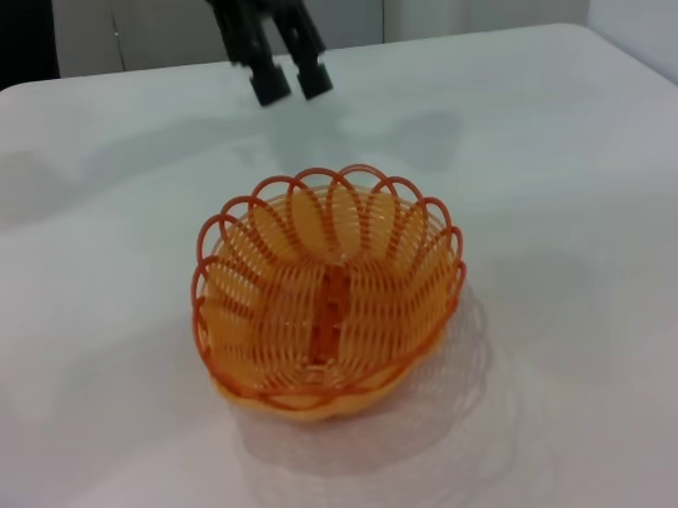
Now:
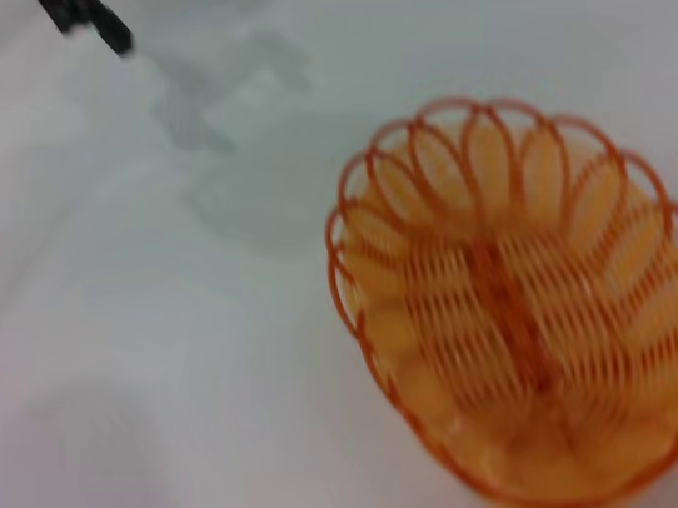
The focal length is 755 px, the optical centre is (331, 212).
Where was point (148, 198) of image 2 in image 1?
[111, 338]
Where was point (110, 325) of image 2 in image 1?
[30, 455]
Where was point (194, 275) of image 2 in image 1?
[132, 422]
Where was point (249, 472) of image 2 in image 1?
out of view
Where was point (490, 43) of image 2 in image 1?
[477, 268]
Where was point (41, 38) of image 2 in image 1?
[63, 182]
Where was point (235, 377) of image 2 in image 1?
out of view
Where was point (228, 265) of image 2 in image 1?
[170, 419]
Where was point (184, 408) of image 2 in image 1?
out of view
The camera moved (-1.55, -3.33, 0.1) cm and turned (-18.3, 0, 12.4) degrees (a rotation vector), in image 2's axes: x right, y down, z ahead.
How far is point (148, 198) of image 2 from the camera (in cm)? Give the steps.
Same point in image 1: (111, 338)
Lens distortion: small
Without the rotation = (111, 338) rotated by (18.3, 0, -12.4) degrees = (119, 141)
Shift in y = 141 - 198 = -57 px
Pixels from centre = 141 - 212 = -71 px
Depth = (focal length * move down - pixels from centre * move ahead) / shift = (755 * (-3.33) - (-71) * 0.1) / (-57) = (-2514.15 - (-7.1)) / (-57) = -2507.05 / (-57) = 44.0 cm
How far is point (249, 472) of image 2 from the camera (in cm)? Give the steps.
Same point in image 1: out of view, so can't triangulate
Depth by eye ~ 32.2 cm
